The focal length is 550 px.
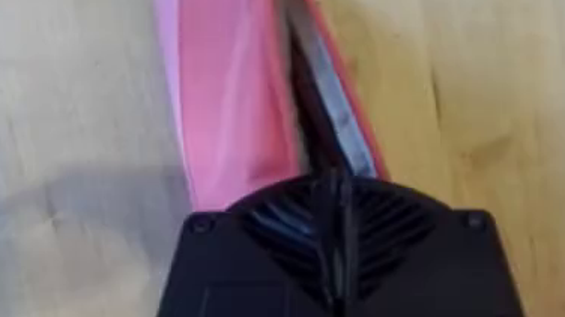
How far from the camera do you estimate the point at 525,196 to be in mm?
330

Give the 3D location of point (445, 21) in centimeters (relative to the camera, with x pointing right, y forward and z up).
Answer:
(9.6, 31.4, 8.0)

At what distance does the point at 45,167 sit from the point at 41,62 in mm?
50

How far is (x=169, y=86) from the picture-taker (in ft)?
0.904

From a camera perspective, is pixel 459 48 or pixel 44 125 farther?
pixel 459 48

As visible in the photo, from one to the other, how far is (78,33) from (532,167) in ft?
0.879

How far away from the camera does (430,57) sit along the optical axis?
0.313 meters

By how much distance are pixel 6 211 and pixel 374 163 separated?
176 mm

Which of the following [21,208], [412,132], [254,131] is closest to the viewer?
[254,131]

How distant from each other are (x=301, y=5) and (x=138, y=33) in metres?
0.108

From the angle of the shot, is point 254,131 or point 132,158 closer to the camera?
point 254,131

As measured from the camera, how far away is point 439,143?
31.7 centimetres

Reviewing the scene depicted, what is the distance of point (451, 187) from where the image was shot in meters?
0.319

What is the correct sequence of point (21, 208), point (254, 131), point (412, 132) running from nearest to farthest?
point (254, 131)
point (21, 208)
point (412, 132)

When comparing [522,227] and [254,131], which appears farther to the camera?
[522,227]

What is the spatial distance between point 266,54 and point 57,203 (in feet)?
0.458

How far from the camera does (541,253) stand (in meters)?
0.335

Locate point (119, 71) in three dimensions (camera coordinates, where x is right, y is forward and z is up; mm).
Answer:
(-80, 279, 43)

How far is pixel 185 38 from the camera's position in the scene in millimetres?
249

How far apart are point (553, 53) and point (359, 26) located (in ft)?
0.429

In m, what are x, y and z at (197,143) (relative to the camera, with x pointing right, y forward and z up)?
(-0.037, 0.245, 0.007)

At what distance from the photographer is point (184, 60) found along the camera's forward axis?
250mm

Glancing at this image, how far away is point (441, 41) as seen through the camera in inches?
12.38
